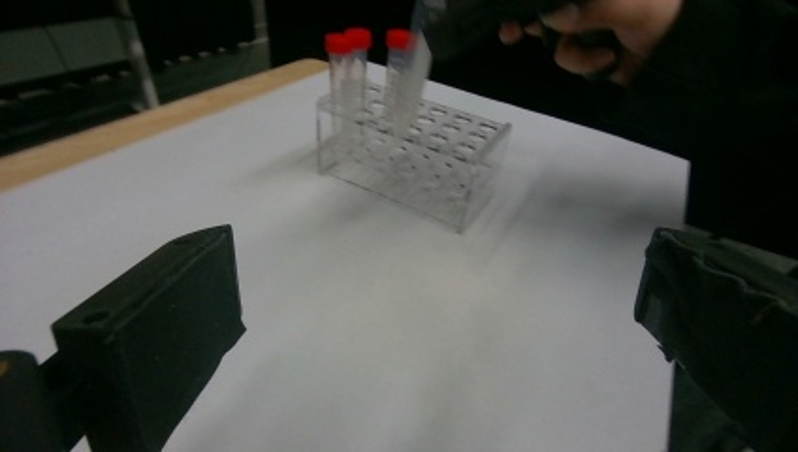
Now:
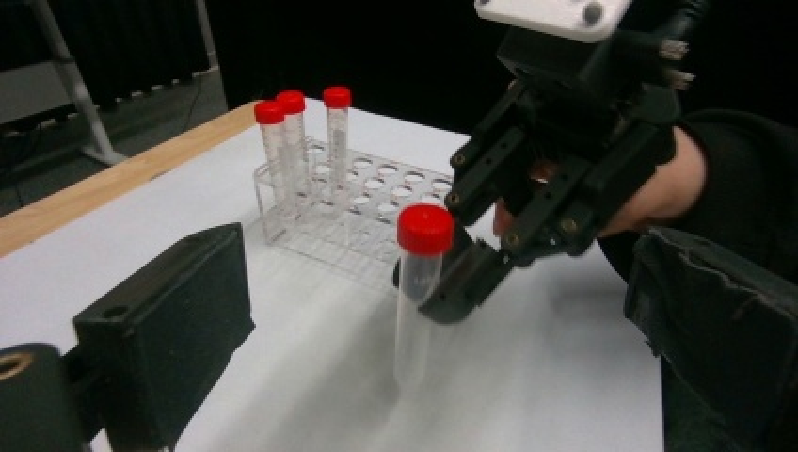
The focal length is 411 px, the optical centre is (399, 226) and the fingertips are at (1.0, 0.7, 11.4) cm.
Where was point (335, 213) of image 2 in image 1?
[389, 144]
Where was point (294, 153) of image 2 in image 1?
[355, 88]
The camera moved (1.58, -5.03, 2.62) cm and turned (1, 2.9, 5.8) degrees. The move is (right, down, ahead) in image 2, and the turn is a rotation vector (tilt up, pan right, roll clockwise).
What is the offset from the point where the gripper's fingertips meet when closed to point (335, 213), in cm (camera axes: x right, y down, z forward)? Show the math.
In image 1: (389, 144)
Lens distortion: small
Corrected for the turn = (389, 144) rotated by (-1, -2.9, -5.8) degrees = (360, 154)
Parallax in y = 154 - 213 = -59 px
Pixels from centre = 154 - 226 = -72 px
Depth = (focal length · move down - pixels from centre · move ahead) / parallax = (411 · (-5.03) - (-72) · 2.62) / (-59) = (-2067.33 - (-188.64)) / (-59) = -1878.69 / (-59) = 31.8 cm
Right of the camera = (x - centre x) · depth / focal length = (335 - 399) · 31.8 / 411 = -5.0 cm
Down from the camera = (y - centre y) · depth / focal length = (213 - 226) · 31.8 / 411 = -1.0 cm
From the fingertips = (right, down, depth) - fingertips = (-5.0, -1.0, 31.8) - (1.0, 0.7, 11.4) = (-6.0, -1.7, 20.4) cm
Is that point where the fingertips would close? no
